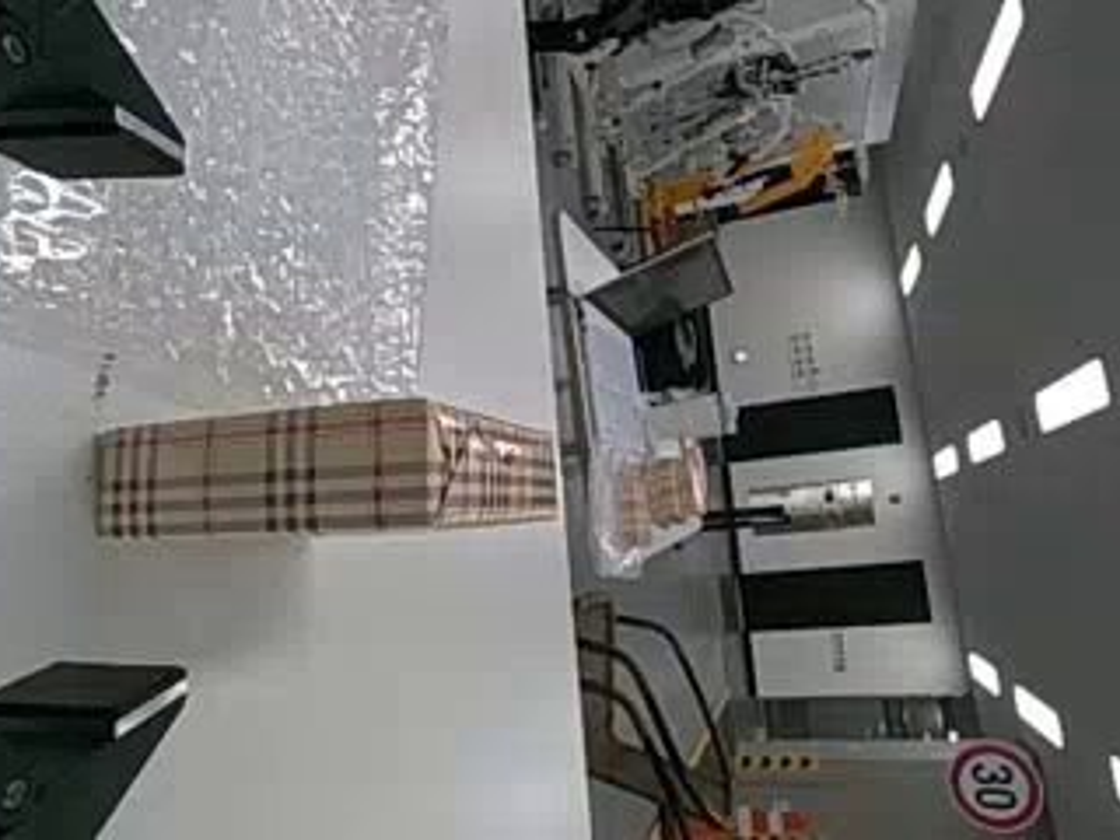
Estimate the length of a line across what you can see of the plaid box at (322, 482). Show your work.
Real span ≈ 3.1 cm
Endpoints: (318, 406), (325, 532)
Apparent span = sqrt((325 - 318)^2 + (532 - 406)^2) = 126 px
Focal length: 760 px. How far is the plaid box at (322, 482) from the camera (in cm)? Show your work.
Depth = focal length * real span / apparent span = 760 * 3.1 / 126 = 18.7 cm
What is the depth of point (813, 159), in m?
5.46
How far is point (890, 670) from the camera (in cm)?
620.3
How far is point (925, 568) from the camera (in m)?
6.17
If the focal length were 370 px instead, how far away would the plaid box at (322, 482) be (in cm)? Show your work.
Depth = focal length * real span / apparent span = 370 * 3.1 / 126 = 9.1 cm
